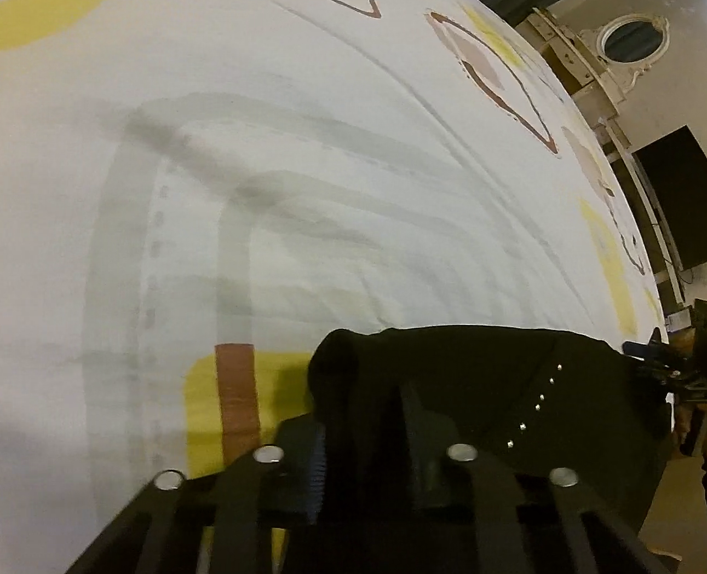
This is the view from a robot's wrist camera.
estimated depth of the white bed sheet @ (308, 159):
146 mm.
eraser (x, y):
Eraser not found.
